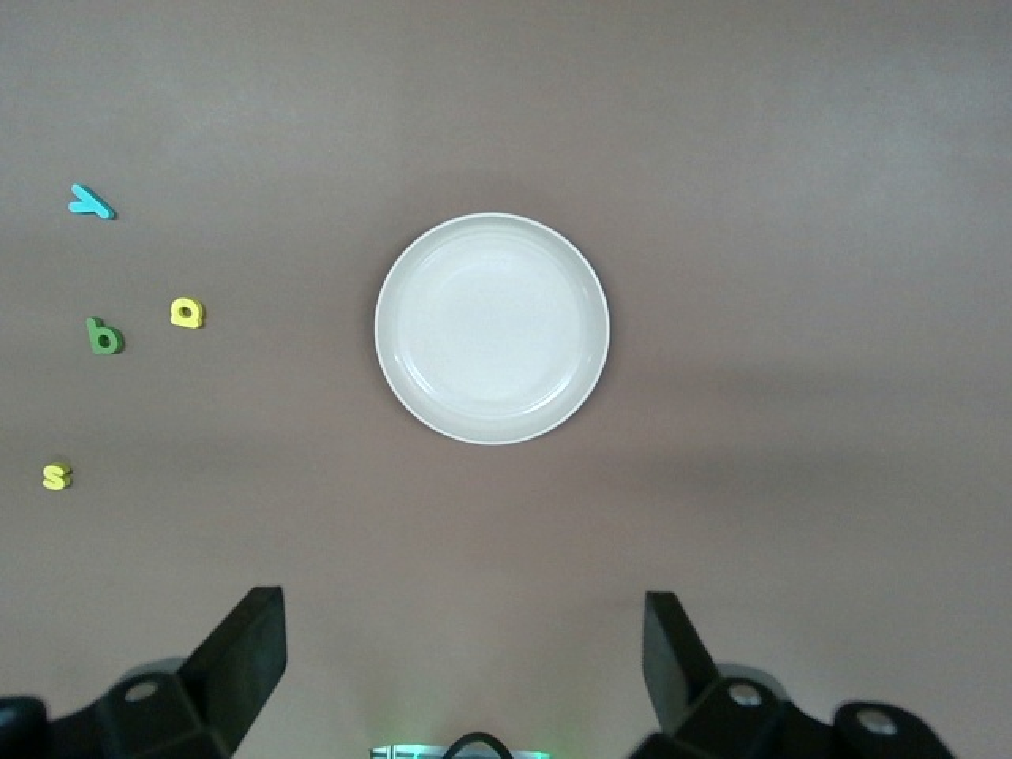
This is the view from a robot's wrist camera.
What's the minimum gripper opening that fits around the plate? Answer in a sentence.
The plate has a width of 19.7 centimetres.
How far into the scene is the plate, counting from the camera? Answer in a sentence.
The plate sits 53.1 centimetres from the camera.
